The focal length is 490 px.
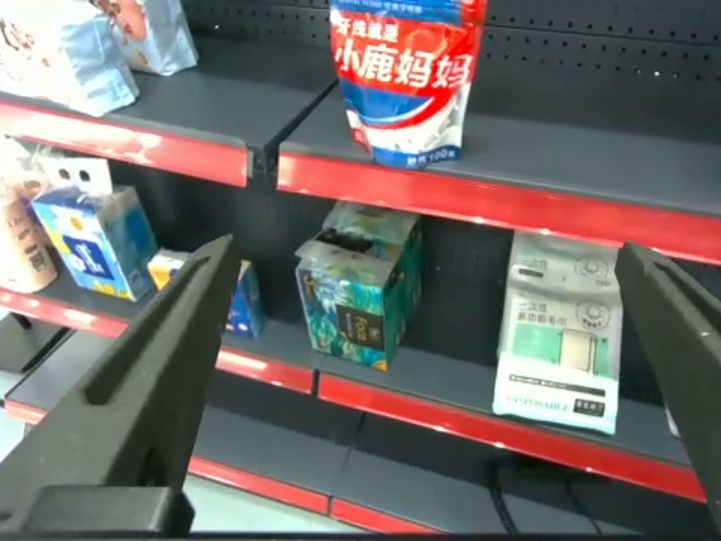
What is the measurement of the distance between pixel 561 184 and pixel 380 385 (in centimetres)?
41.2

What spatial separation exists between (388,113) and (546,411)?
1.509ft

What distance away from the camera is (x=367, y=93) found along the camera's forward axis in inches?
18.17

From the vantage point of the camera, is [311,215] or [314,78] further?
[311,215]

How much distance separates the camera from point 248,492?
1.019m

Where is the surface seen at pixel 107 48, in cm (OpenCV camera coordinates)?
(-27.1, -24.0, 55.7)

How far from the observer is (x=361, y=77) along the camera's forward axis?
0.458 meters

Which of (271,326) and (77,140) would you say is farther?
(271,326)

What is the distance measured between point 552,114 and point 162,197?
66.8 cm

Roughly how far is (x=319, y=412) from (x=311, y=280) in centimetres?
49.8

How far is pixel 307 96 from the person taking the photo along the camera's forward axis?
601 millimetres

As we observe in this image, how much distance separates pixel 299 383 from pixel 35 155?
0.588 metres

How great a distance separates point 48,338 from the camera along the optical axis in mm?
1441

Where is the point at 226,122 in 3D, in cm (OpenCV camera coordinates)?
(-14.4, -16.1, 55.2)

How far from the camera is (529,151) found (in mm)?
496

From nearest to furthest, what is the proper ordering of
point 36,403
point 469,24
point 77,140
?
point 469,24, point 77,140, point 36,403

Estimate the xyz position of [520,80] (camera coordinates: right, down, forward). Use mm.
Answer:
(209, -246, 630)

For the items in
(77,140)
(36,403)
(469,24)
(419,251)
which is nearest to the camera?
(469,24)

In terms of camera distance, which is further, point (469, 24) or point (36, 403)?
point (36, 403)

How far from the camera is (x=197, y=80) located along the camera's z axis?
646mm

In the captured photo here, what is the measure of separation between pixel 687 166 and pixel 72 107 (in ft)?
2.162

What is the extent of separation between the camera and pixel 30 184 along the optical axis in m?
0.869

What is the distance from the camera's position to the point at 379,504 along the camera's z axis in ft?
3.055
